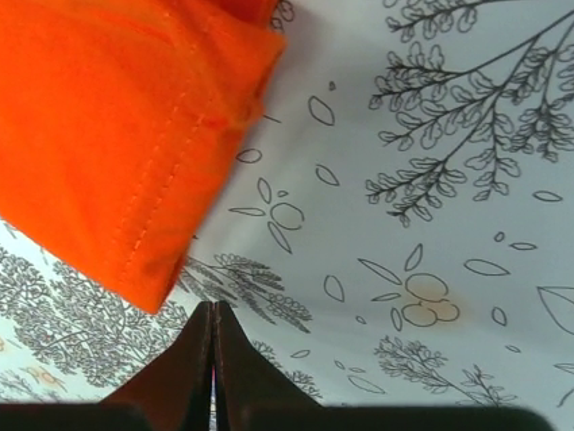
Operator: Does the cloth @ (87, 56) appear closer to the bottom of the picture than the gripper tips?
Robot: no
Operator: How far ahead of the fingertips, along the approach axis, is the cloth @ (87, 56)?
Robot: around 23 mm
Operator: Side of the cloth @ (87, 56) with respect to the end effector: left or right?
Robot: left
